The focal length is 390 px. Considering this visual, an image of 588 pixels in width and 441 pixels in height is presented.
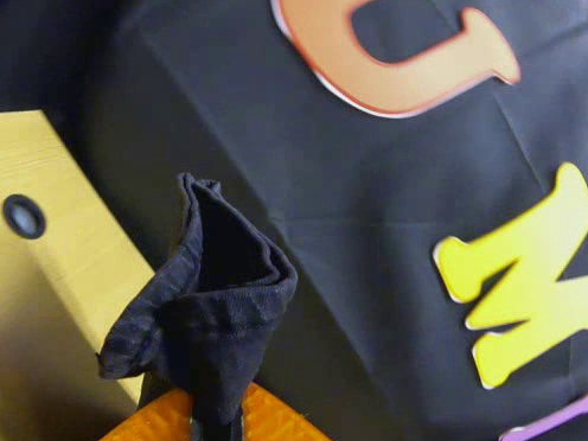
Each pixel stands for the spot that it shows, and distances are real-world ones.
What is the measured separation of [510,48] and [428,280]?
1.321ft

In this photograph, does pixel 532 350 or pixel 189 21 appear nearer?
pixel 189 21

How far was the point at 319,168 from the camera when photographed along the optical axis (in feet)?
1.53

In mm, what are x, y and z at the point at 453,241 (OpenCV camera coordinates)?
(223, 30, 494)

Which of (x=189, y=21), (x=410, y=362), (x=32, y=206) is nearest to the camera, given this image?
(x=32, y=206)

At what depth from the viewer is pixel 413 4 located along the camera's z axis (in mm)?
417

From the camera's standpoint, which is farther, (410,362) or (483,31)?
(410,362)

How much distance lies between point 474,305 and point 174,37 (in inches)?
23.26

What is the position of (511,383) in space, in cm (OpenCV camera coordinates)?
(41.5, 32.3, 55.3)

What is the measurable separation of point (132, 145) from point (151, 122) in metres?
0.04

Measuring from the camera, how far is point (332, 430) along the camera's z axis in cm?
58.0

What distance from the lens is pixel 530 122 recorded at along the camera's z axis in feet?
1.51

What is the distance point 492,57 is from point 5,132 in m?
0.64

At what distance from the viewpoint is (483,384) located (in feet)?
1.82

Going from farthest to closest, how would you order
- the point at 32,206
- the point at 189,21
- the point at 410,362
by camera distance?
the point at 410,362 > the point at 189,21 > the point at 32,206

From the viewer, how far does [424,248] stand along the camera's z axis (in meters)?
0.50

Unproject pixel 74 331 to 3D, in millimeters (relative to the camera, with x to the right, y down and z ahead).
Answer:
(-199, 117, 292)

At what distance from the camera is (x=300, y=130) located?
1.484ft

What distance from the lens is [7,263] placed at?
0.26 meters

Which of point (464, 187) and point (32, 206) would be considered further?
point (464, 187)

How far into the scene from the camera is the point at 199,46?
1.359 ft

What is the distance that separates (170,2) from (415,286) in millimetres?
540

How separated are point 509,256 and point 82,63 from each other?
685mm
